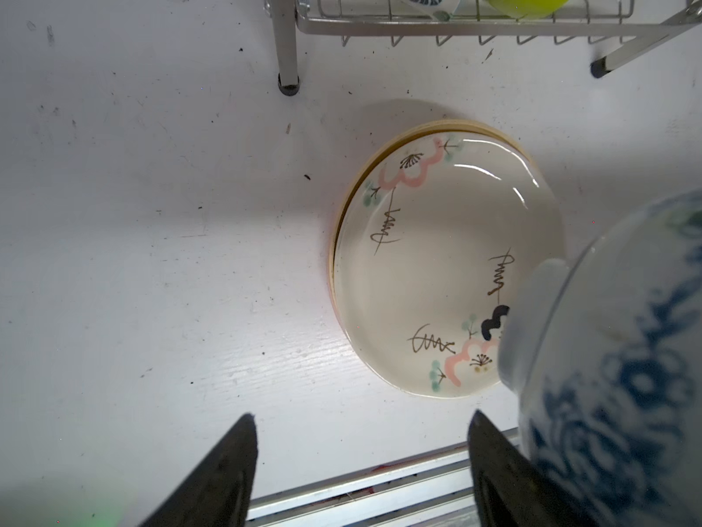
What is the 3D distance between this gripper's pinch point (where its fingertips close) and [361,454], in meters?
0.216

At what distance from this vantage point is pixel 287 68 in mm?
200

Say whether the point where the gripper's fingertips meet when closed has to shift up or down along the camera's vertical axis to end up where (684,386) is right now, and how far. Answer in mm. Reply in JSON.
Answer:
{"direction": "up", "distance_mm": 30}

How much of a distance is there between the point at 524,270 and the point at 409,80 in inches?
7.23

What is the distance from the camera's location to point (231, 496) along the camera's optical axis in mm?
80

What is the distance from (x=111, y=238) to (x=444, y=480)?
1.163 feet

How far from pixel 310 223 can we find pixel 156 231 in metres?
0.113

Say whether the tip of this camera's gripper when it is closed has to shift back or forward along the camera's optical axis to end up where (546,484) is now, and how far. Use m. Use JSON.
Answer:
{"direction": "back", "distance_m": 0.029}

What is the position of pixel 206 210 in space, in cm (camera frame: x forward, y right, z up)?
(22.9, -10.9, 3.8)

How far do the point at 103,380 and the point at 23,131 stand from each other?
167 mm

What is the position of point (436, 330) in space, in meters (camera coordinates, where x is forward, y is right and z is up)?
(0.249, 0.073, -0.053)

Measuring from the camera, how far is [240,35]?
0.725ft

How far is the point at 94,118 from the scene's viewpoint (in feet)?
0.683

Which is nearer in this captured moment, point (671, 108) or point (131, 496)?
point (131, 496)

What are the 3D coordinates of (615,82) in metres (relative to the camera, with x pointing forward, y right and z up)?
(0.295, 0.277, 0.177)

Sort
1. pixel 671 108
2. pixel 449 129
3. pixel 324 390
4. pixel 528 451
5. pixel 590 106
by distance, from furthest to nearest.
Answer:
pixel 671 108 > pixel 590 106 > pixel 324 390 > pixel 449 129 > pixel 528 451

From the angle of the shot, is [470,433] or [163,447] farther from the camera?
[163,447]

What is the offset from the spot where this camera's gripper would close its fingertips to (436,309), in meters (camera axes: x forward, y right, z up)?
(0.153, 0.070, 0.013)

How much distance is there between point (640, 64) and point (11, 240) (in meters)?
0.576

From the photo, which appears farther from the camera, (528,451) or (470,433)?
(470,433)

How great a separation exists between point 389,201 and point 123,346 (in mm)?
223

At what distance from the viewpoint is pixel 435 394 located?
9.50 inches

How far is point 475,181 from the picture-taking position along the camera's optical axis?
23.9 centimetres

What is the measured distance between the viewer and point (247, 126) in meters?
0.228

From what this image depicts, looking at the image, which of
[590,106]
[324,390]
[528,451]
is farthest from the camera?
[590,106]

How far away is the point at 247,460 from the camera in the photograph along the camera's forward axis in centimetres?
8.8

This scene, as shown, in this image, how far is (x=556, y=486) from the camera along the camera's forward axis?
6.3 centimetres
